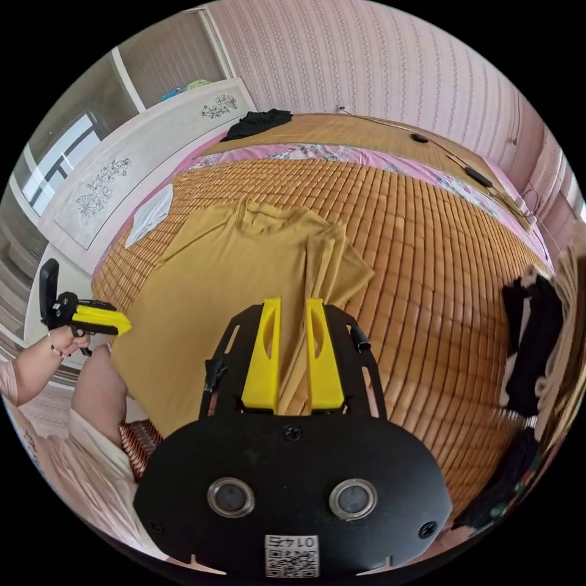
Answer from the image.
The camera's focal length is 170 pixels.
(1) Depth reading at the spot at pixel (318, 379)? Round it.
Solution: 7 centimetres.
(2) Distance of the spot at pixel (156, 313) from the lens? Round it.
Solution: 33 centimetres.
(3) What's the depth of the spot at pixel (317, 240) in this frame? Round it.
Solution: 34 centimetres.
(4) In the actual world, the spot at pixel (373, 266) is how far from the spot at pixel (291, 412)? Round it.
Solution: 28 centimetres.
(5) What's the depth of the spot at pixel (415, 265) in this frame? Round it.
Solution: 28 centimetres.
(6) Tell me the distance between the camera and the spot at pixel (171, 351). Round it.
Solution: 29 centimetres.
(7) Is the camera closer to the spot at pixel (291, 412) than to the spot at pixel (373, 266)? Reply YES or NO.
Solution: YES.
